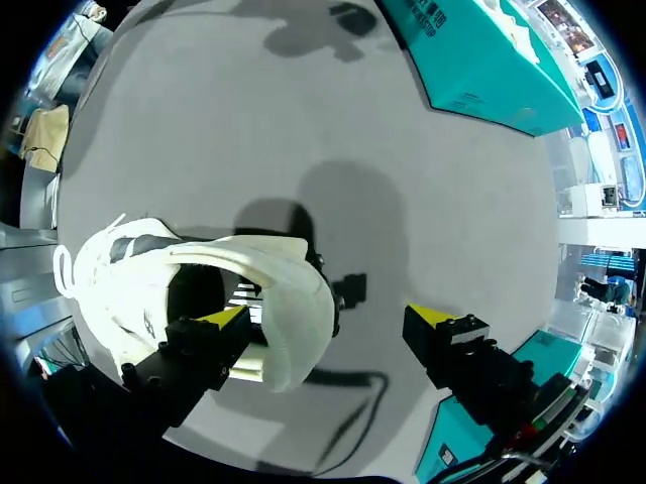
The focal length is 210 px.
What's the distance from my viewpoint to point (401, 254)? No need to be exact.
I'd say 8 in.
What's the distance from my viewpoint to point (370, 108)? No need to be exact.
I'd say 8 in.
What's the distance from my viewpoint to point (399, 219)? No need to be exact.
I'd say 8 in.
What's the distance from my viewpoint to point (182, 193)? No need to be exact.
I'd say 7 in.
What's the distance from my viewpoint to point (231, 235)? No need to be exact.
I'd say 7 in.
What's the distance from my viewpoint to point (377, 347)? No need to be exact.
I'd say 8 in.
